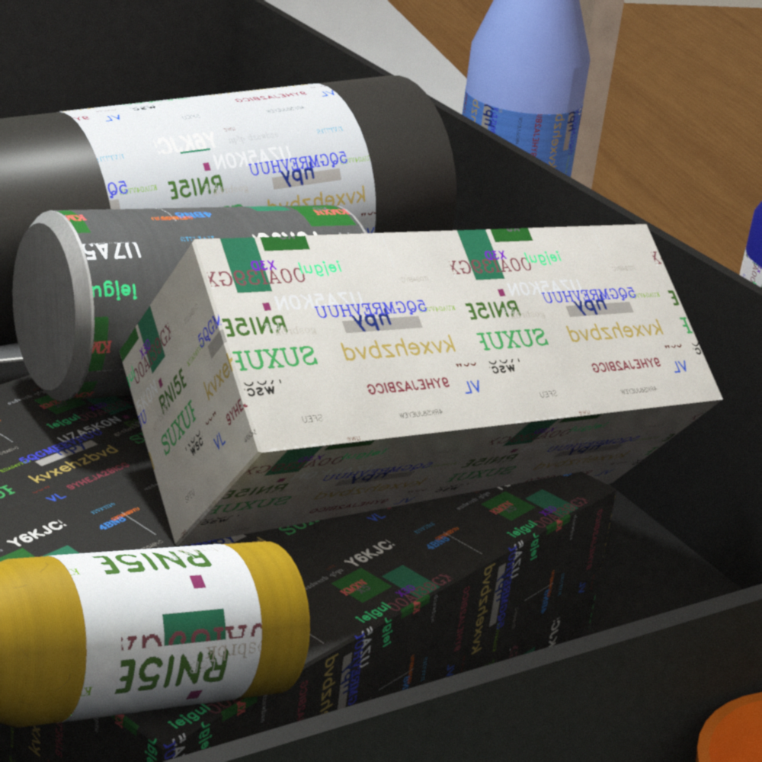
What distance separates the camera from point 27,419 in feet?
1.89

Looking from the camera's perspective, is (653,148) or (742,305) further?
(653,148)

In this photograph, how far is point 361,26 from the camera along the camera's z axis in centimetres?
134.7

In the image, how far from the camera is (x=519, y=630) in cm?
56.3

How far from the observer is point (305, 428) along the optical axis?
47.3cm

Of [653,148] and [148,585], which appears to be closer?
[148,585]

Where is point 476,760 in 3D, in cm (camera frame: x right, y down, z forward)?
(2.3, 9.2, 39.0)

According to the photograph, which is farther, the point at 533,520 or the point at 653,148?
the point at 653,148

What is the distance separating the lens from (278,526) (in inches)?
20.85

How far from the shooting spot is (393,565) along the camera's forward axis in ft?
1.70

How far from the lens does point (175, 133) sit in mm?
636

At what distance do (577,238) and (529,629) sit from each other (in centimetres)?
13.8

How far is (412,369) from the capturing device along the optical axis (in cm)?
50.3

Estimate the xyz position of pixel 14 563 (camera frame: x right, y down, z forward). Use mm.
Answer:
(-92, 46, 405)

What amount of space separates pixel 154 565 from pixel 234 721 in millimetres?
59

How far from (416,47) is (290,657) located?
94.0cm

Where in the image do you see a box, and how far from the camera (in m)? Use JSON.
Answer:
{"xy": [405, 369], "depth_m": 0.501}

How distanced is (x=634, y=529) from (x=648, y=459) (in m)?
0.03
